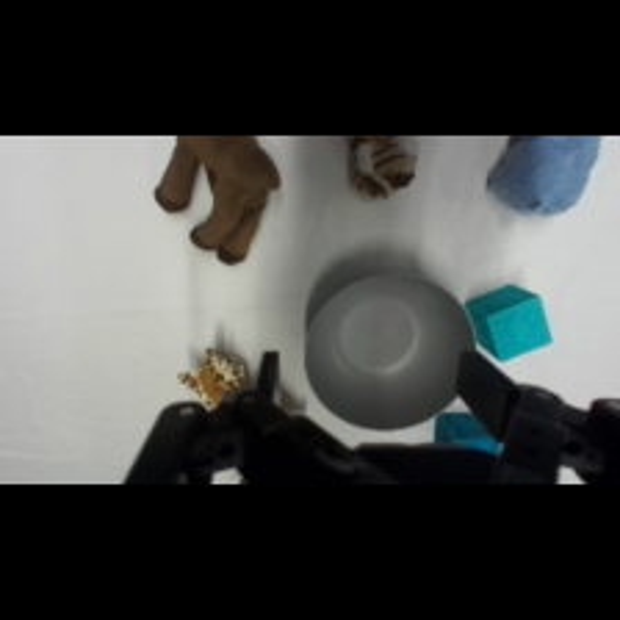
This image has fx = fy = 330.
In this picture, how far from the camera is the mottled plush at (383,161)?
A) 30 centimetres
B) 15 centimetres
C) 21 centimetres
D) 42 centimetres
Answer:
A
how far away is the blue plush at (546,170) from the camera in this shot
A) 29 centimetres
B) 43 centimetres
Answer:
A
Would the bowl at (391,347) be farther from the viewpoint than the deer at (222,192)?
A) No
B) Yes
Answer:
B
